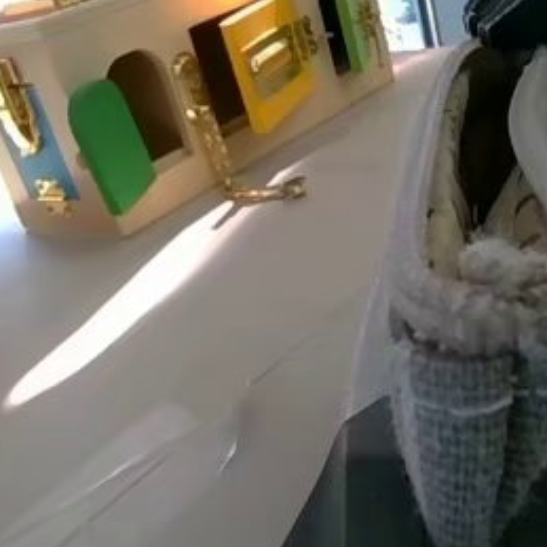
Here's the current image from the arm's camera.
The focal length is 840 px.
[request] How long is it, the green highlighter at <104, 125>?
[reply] 7.1 cm
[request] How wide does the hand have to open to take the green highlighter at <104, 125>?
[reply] 3.6 cm
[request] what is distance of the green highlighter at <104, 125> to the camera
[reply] 47.4 cm
